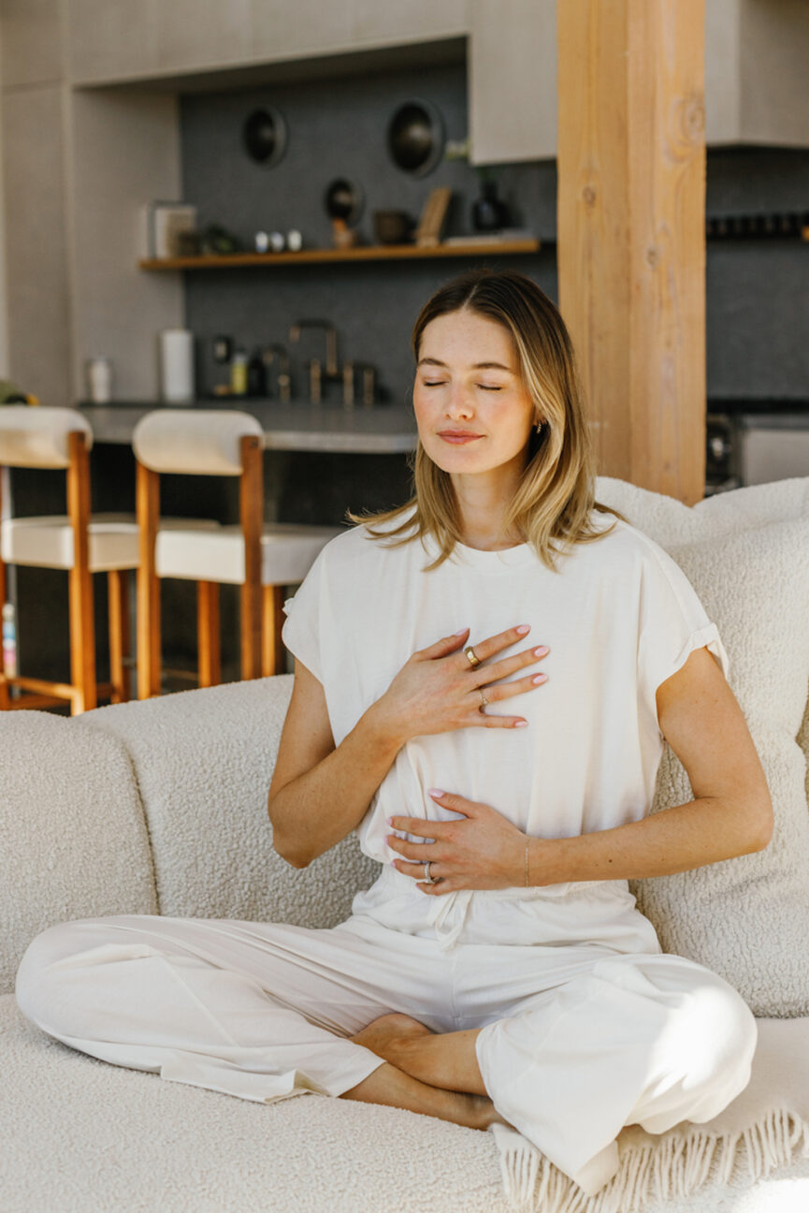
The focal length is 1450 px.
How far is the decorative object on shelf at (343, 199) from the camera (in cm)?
588.3
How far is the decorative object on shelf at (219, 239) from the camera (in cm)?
612.5
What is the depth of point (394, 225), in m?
5.559
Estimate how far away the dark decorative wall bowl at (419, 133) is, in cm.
564.8
